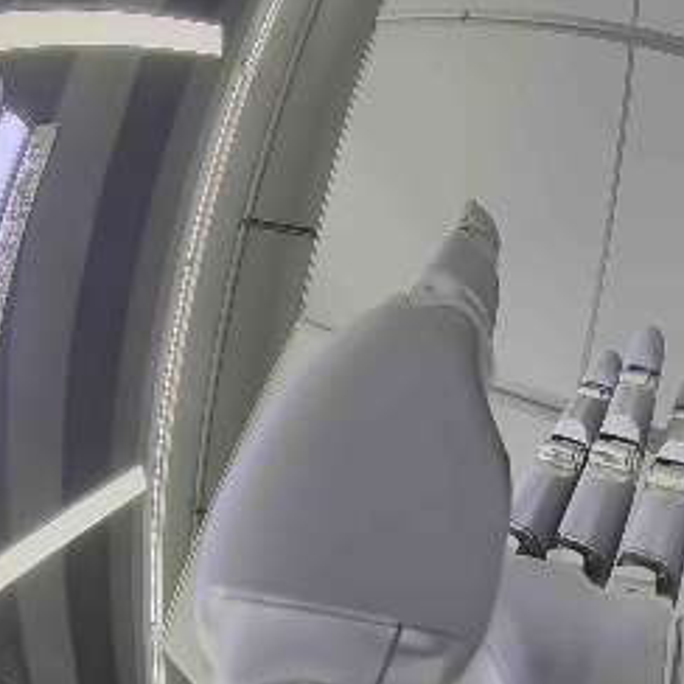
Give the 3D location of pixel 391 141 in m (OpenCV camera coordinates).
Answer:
(0.120, -0.453, 1.032)

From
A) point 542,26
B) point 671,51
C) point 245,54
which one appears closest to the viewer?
point 671,51

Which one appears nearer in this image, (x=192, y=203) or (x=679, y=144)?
(x=679, y=144)

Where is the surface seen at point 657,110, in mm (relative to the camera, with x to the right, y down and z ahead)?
(674, -435, 594)

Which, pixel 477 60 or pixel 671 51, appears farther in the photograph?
pixel 477 60

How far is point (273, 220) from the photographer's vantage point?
188.4 cm

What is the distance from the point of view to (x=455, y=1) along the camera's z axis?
0.920 metres

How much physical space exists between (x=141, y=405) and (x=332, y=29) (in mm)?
1695

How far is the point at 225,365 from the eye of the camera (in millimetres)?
2003

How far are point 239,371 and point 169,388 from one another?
46.3 centimetres

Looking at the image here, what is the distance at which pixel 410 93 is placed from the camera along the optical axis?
99.9cm

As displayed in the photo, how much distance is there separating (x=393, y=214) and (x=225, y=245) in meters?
1.079

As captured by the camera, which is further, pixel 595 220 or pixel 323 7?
pixel 323 7

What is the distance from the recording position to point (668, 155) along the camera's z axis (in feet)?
1.913

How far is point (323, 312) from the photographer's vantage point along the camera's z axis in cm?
115.5

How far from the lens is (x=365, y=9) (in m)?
1.663

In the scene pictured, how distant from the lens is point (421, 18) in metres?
0.989

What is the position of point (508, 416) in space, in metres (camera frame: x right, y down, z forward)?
(0.371, 0.139, 0.806)

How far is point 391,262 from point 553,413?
0.522 m

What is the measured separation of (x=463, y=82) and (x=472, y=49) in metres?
0.088

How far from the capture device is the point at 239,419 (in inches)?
76.75

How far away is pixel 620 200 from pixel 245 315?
1687 mm

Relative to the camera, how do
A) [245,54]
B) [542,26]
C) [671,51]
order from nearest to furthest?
1. [671,51]
2. [542,26]
3. [245,54]
